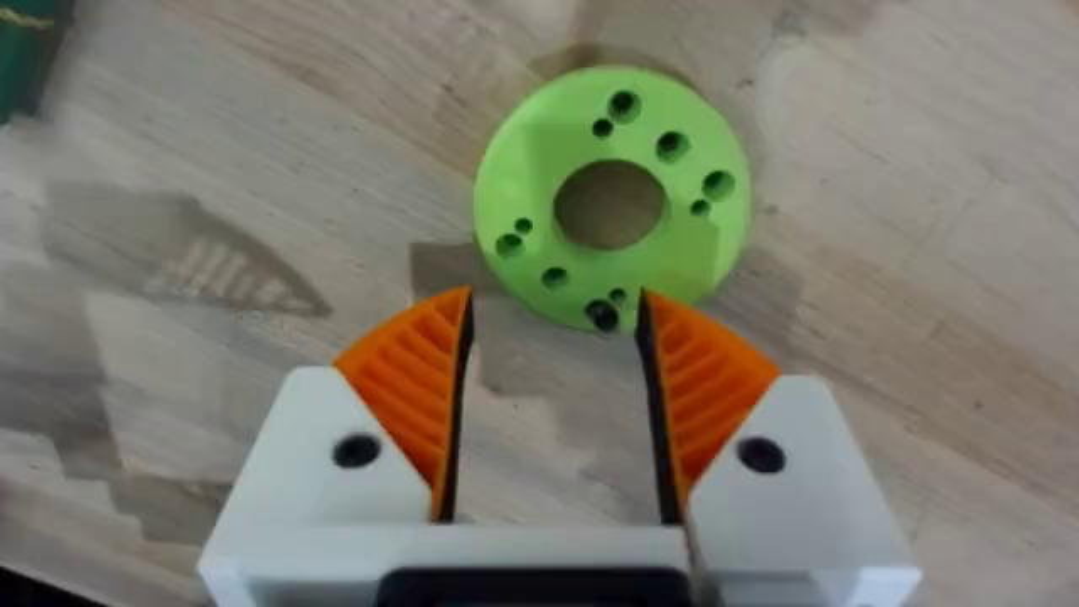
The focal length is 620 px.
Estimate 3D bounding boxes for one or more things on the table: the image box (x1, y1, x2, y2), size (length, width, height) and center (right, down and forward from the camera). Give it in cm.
green ring disc: [474, 67, 752, 332], [8.5, 8.2, 2.1], [2.2, -3.5, 20.3] cm

